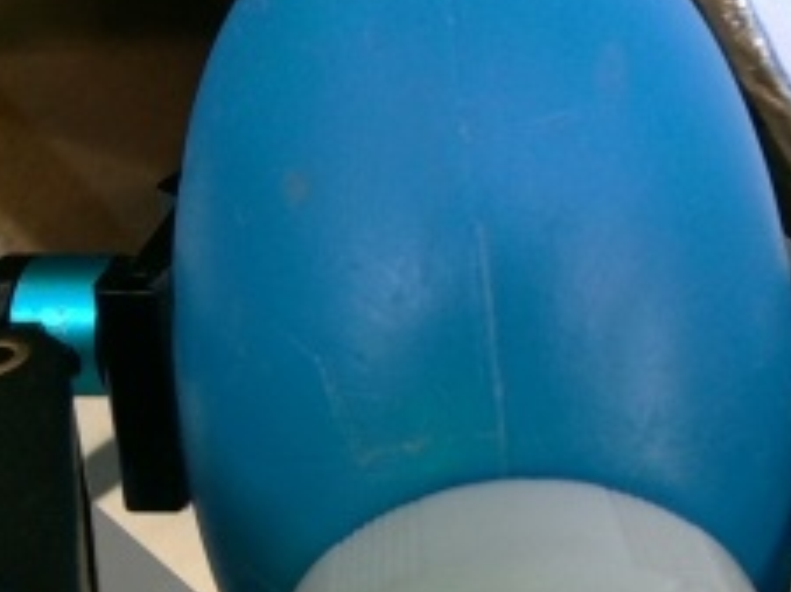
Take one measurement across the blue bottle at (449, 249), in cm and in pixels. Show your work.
True size ≈ 6.0 cm
Edges: (175, 251), (784, 247)
Size in pixels = √((784 − 175)² + (251 − 247)²) = 609 px
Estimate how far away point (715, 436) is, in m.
0.065
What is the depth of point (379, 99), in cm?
7.0
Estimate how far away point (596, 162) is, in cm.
6.8
